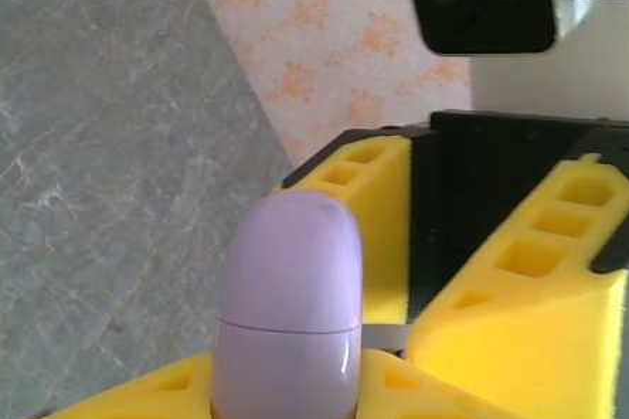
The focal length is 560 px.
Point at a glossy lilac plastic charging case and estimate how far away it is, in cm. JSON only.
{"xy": [285, 388], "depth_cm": 6.8}
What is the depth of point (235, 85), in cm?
65.7
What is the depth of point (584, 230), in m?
0.109
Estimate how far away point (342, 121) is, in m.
0.715
